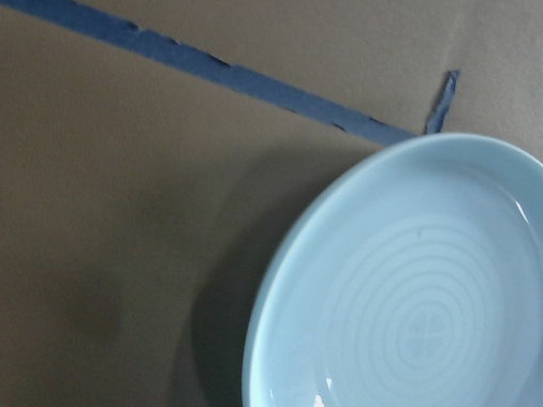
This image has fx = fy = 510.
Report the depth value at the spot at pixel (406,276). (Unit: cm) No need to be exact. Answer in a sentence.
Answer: The z-distance from the camera to the spot at pixel (406,276) is 22 cm.
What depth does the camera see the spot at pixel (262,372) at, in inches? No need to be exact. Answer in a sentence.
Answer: Along the camera's viewing axis, the spot at pixel (262,372) is 7 in out.
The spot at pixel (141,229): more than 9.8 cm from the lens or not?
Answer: Yes
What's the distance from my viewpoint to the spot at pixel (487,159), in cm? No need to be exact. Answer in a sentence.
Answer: Relative to the camera, the spot at pixel (487,159) sits at a depth of 21 cm.
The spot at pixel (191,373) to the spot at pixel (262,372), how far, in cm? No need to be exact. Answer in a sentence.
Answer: The distance of the spot at pixel (191,373) from the spot at pixel (262,372) is about 3 cm.
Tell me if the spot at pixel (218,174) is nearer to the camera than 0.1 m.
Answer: No
